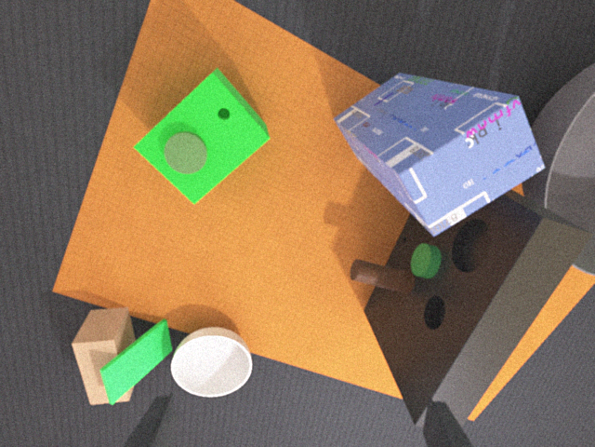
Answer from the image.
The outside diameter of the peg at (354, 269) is 2.3cm.
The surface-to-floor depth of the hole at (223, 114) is 1.0cm.
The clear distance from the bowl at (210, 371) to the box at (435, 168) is 24.8cm.
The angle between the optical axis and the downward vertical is 25°.
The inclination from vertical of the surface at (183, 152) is 90°.
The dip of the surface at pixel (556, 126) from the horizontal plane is 80°.
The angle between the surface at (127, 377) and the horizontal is 57°.
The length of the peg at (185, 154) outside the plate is 0.8cm.
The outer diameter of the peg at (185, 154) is 3.5cm.
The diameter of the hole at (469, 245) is 4.9cm.
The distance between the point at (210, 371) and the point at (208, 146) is 31.1cm.
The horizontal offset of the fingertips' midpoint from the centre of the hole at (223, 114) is 7.1cm.
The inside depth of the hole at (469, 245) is 1.2cm.
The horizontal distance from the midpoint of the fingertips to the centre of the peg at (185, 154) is 7.3cm.
